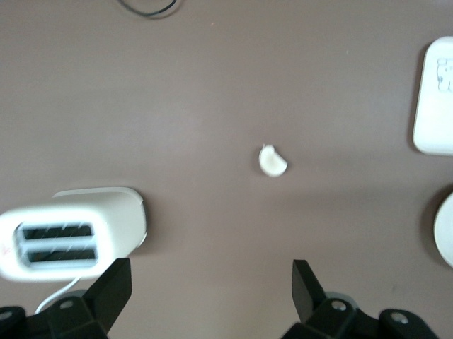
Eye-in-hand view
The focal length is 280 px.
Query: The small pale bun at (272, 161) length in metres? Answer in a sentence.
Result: Measured end to end, the small pale bun at (272, 161) is approximately 0.068 metres.
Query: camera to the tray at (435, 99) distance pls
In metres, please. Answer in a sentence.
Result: The z-distance from the camera to the tray at (435, 99) is 0.541 metres.
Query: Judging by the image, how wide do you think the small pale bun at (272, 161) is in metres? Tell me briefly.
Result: The small pale bun at (272, 161) is roughly 0.048 metres across.
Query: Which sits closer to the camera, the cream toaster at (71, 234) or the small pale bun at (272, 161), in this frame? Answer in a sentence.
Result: For the cream toaster at (71, 234) versus the small pale bun at (272, 161), closer to the camera is the cream toaster.
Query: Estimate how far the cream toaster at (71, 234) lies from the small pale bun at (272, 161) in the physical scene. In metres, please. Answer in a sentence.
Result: The estimated distance from the cream toaster at (71, 234) to the small pale bun at (272, 161) is 0.400 metres.
